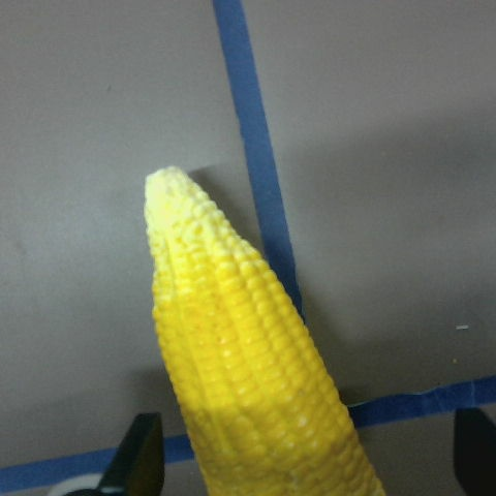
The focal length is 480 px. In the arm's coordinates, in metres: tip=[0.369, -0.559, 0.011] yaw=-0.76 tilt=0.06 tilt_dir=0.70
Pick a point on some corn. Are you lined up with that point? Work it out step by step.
Corn: at (270, 426)
Going straight down, the gripper lands at: (304, 421)
Offset right in the image ≈ -0.011 m
Offset up in the image ≈ 0.012 m
Image right, in the arm's axes = (cos(yaw), sin(yaw)) = (cos(-0.76), sin(-0.76)) = (0.725, -0.689)
Image up, in the arm's axes = (-sin(yaw), cos(yaw)) = (0.689, 0.725)
Move = offset right × image right + offset up × image up = -0.011 × (0.725, -0.689) + 0.012 × (0.689, 0.725) = (0.000, 0.016) m
Goal = tip + move = (0.369, -0.559) + (0.000, 0.016) = (0.369, -0.543) m
Distance to move = √(0.000² + 0.016²) = 0.016 m
Lined up (within 0.02 m)? 0.016 < 0.02, so yes
